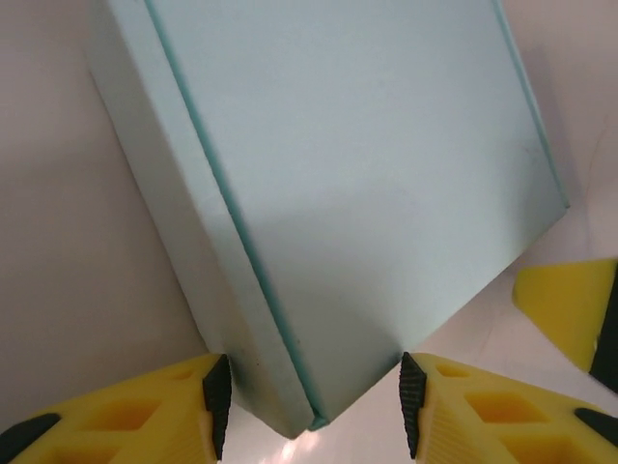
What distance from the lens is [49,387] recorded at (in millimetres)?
88

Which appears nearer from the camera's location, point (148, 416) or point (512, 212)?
point (148, 416)

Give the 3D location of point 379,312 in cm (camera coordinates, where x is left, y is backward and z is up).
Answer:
(-1.7, -9.0, -1.9)

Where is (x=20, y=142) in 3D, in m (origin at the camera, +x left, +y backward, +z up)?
(0.070, -0.092, 0.022)

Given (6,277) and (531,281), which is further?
(531,281)

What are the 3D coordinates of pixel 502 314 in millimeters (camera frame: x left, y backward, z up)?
(-101, -197, -43)

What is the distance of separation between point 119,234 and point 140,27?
0.05 meters

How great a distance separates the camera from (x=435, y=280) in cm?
10.2

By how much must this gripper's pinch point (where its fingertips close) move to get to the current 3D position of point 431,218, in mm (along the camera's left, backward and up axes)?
(-32, -10, 38)

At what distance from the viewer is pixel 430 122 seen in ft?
0.35

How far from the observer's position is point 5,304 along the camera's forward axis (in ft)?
0.28

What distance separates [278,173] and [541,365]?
0.683 ft

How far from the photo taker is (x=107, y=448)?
5.8 centimetres

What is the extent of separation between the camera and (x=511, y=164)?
13.0 centimetres

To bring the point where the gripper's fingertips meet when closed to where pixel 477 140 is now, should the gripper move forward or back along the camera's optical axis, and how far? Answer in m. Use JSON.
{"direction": "forward", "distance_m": 0.027}

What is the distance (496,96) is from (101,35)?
0.12 m

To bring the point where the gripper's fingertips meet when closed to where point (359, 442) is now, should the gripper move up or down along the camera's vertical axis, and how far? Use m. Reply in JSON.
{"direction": "down", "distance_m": 0.041}

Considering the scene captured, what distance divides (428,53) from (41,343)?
0.13 metres

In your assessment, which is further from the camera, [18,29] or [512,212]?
[512,212]

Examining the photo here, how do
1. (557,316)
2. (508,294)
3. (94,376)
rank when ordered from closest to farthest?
(94,376) → (557,316) → (508,294)

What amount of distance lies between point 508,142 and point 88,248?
0.14 meters

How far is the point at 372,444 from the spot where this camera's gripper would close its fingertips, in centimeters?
6.5

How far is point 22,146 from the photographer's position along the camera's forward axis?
9.2 cm

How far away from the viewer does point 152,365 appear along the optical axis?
10.1 centimetres

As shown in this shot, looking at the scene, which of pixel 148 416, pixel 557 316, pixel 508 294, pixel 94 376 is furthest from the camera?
pixel 508 294

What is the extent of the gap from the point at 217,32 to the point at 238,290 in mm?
52

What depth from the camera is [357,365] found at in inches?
3.33
